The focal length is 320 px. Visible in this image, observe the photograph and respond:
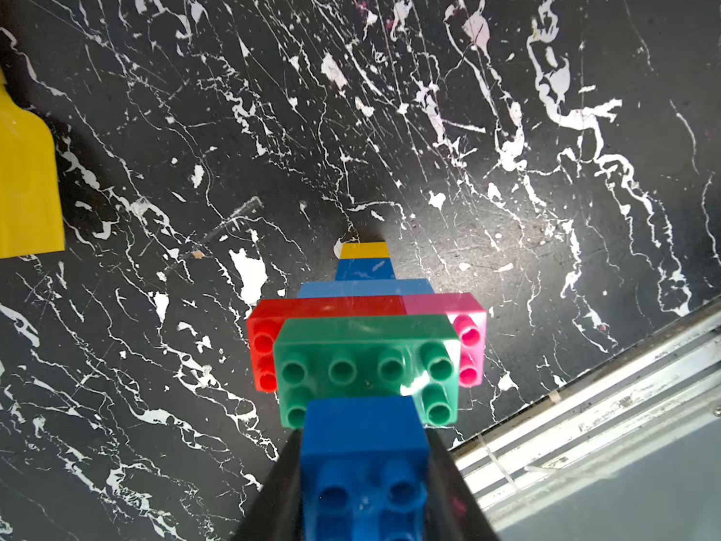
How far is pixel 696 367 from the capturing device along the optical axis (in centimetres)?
26.2

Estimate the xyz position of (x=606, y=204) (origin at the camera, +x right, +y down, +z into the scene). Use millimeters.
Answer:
(174, -44, 225)

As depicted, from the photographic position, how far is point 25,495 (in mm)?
306

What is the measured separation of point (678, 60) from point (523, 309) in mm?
177

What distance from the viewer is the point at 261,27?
0.196m

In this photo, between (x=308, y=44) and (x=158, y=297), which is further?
(x=158, y=297)

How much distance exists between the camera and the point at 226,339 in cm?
25.8

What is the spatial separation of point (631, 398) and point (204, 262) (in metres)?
0.363

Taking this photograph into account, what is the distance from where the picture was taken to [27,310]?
9.94 inches

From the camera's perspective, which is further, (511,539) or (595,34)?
(511,539)

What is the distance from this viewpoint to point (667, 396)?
27.1 centimetres

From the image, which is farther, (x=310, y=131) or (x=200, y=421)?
(x=200, y=421)

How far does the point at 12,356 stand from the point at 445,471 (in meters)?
0.355

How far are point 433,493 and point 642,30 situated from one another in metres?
0.272

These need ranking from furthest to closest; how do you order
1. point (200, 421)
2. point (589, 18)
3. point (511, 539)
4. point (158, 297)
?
point (511, 539)
point (200, 421)
point (158, 297)
point (589, 18)

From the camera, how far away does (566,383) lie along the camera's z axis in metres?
0.268

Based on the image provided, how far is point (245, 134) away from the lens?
0.214 m

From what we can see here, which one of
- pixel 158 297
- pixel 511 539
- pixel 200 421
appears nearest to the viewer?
pixel 158 297

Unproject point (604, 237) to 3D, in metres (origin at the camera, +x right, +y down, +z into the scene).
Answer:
(0.178, -0.023, 0.232)

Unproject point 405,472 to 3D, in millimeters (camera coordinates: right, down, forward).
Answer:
(11, 46, 79)

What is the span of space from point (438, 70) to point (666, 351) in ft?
0.901

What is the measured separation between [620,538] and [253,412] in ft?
1.212

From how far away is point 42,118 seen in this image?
213mm
